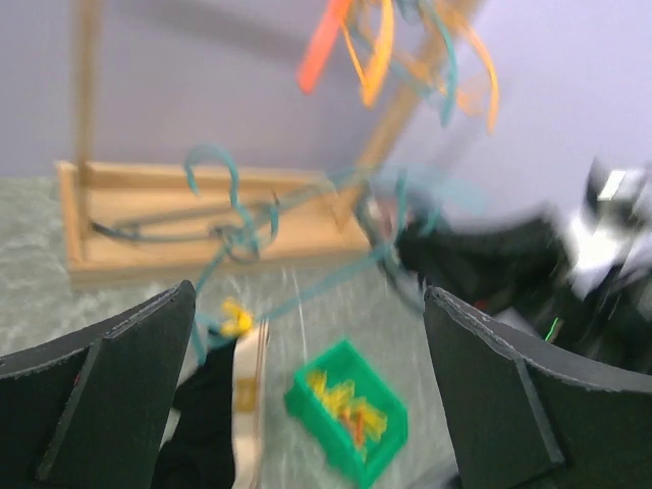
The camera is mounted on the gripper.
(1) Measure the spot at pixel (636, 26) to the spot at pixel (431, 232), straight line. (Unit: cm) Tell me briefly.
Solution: Estimated: 68.5 cm.
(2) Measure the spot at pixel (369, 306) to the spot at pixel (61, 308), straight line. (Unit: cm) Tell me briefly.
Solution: Estimated: 53.6 cm.
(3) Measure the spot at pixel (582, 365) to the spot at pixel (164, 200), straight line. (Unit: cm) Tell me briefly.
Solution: Estimated: 79.6 cm.
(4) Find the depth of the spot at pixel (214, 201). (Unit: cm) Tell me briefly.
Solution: About 83.4 cm from the camera.
